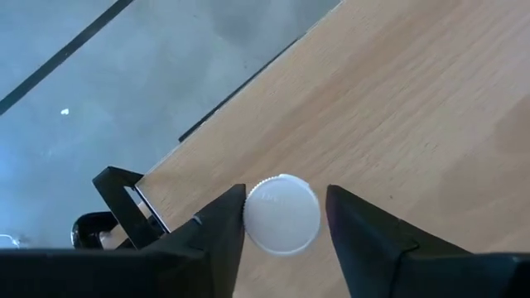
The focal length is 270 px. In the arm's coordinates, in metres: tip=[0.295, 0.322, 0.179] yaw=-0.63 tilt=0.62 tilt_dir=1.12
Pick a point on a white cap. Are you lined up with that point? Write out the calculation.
White cap: pixel (282, 208)
Going straight down, the gripper lands at: (291, 198)
Gap right in the image ≈ -0.002 m
Gap up in the image ≈ -0.005 m
Image right, in the arm's axes = (cos(yaw), sin(yaw)) = (cos(-0.63), sin(-0.63)) = (0.808, -0.589)
Image up, in the arm's axes = (-sin(yaw), cos(yaw)) = (0.589, 0.808)
Move = gap right × image right + gap up × image up = -0.002 × (0.808, -0.589) + (-0.005) × (0.589, 0.808) = (-0.005, -0.003) m
Target = tip + move = (0.295, 0.322) + (-0.005, -0.003) = (0.290, 0.319) m
Length of the move = √((-0.005)² + (-0.003)²) = 0.006 m
Lined up (within 0.02 m)? 0.006 < 0.02, so yes
